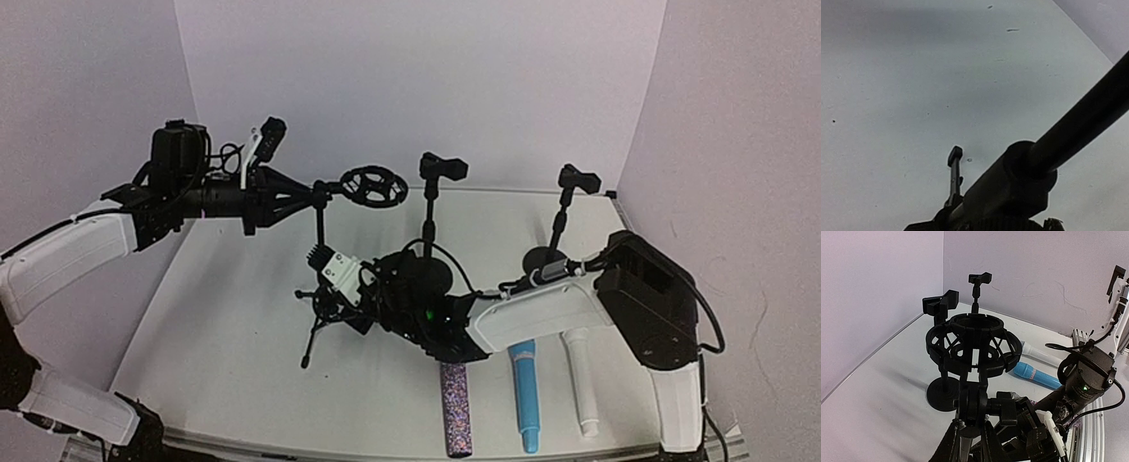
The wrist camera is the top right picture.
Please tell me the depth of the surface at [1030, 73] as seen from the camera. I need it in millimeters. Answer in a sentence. The depth of the surface at [1030, 73] is 424 mm.
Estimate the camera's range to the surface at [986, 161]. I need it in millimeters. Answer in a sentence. The camera sees the surface at [986, 161] at a depth of 304 mm.
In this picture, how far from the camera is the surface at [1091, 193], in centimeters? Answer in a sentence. Along the camera's viewing axis, the surface at [1091, 193] is 32.0 cm out.
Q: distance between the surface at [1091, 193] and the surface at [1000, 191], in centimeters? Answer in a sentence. The estimated distance from the surface at [1000, 191] to the surface at [1091, 193] is 26.8 cm.
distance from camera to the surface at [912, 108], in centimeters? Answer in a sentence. Measured from the camera, the surface at [912, 108] is 31.3 cm away.
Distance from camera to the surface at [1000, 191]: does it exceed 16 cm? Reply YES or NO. NO
